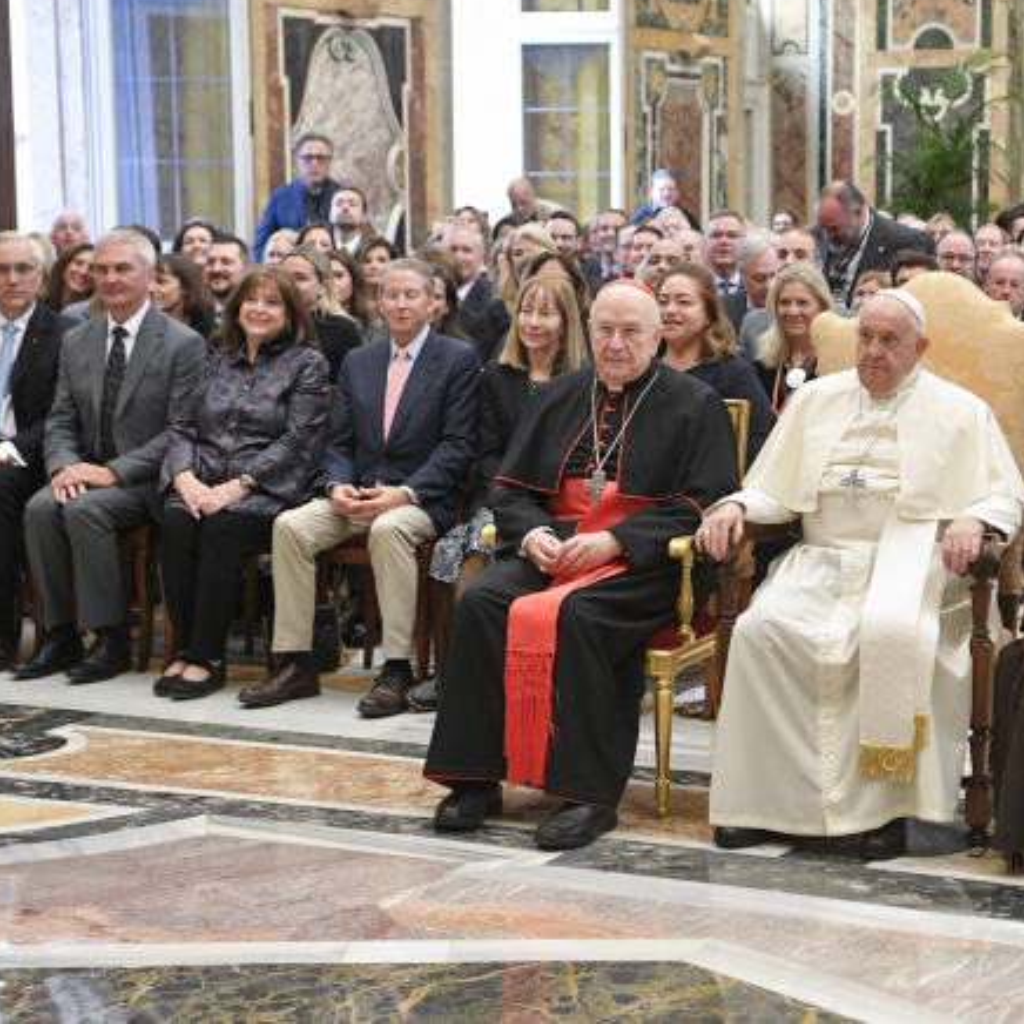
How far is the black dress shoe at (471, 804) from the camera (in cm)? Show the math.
Edge pixels: (435, 808), (502, 807)
Physical span across the view: about 15.6 cm
Span in the image = sqrt((502 - 435)^2 + (808 - 807)^2) = 67 px
Focal length: about 1840 px
Distance = focal length * physical span / span in the image = 1840 * 15.6 / 67 = 428.4 cm
